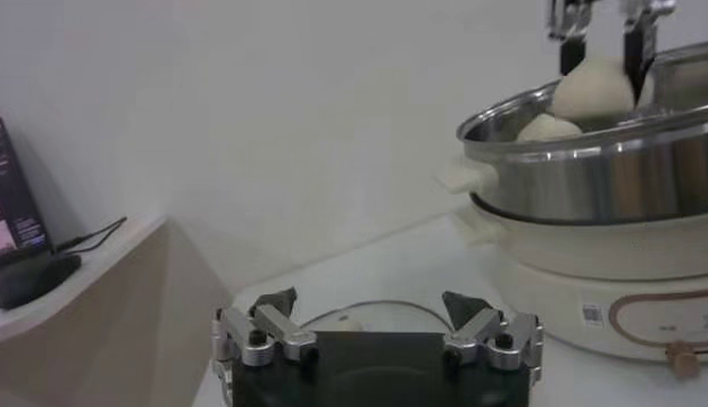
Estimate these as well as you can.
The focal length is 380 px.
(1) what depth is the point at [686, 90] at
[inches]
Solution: It's 16.1 inches away.
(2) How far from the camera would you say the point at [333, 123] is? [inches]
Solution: Depth: 26.6 inches.
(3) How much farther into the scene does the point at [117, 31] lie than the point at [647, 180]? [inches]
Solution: The gap is 13.7 inches.
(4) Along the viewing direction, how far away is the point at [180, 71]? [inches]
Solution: Around 24.7 inches.
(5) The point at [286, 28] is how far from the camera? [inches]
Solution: Somewhere near 24.4 inches.
